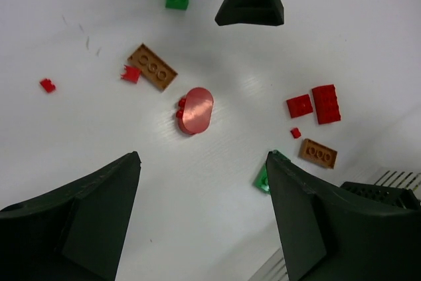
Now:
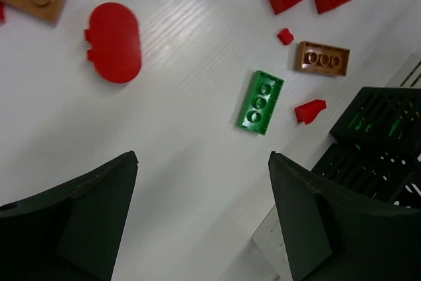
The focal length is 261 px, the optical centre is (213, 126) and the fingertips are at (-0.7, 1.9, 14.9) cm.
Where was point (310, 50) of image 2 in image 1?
[310, 145]
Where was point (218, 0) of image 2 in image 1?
[257, 102]
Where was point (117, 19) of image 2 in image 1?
[202, 96]
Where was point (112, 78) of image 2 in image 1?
[189, 128]
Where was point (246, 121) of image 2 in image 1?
[260, 183]
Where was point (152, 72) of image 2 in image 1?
[209, 133]
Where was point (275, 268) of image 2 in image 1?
out of view
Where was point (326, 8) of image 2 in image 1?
[323, 121]
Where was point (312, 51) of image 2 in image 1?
[312, 146]
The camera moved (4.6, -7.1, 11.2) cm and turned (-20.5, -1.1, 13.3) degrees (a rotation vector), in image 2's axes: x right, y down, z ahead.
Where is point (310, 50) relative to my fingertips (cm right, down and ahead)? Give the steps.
Match in image 1: (310, 145)
Lens distortion: small
Without the rotation = (310, 145) rotated by (20.5, 1.1, -13.3) degrees = (312, 25)
Parallax in y = 25 - 50 = -25 px
Pixels from centre = 25 - 126 = -101 px
Depth = (focal length * move down - pixels from centre * move ahead) / parallax = (261 * (-7.1) - (-101) * 11.2) / (-25) = (-1853.1 - (-1131.2)) / (-25) = -721.9 / (-25) = 28.9 cm
Right of the camera = (x - centre x) * depth / focal length = (310 - 213) * 28.9 / 261 = 10.7 cm
Down from the camera = (y - centre y) * depth / focal length = (50 - 126) * 28.9 / 261 = -8.4 cm
Offset = (right, down, depth) - fingertips = (10.7, -8.4, 28.9) - (-0.7, 1.9, 14.9) = (11.4, -10.3, 14.0) cm
Between the fingers? no
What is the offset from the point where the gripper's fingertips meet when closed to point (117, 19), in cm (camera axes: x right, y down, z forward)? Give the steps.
Match in image 1: (202, 96)
Lens distortion: small
Without the rotation = (202, 96) rotated by (20.5, 1.1, -13.3) degrees = (187, -3)
Parallax in x = 187 - 117 = 70 px
Pixels from centre = 187 - 213 = -26 px
Depth = (focal length * move right - pixels from centre * move ahead) / parallax = (261 * 4.6 - (-26) * 11.2) / 70 = (1200.6 - (-291.2)) / 70 = 1491.8 / 70 = 21.3 cm
Right of the camera = (x - centre x) * depth / focal length = (117 - 213) * 21.3 / 261 = -7.8 cm
Down from the camera = (y - centre y) * depth / focal length = (19 - 126) * 21.3 / 261 = -8.7 cm
Offset = (right, down, depth) - fingertips = (-7.8, -8.7, 21.3) - (-0.7, 1.9, 14.9) = (-7.1, -10.6, 6.4) cm
Between the fingers? no
